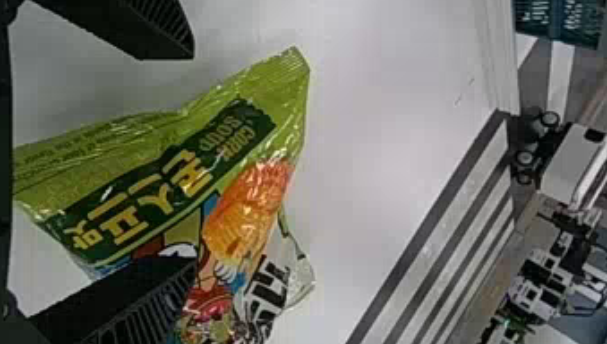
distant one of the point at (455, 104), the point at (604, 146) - the point at (604, 146)
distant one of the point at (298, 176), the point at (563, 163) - the point at (563, 163)
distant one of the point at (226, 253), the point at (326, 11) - the point at (326, 11)
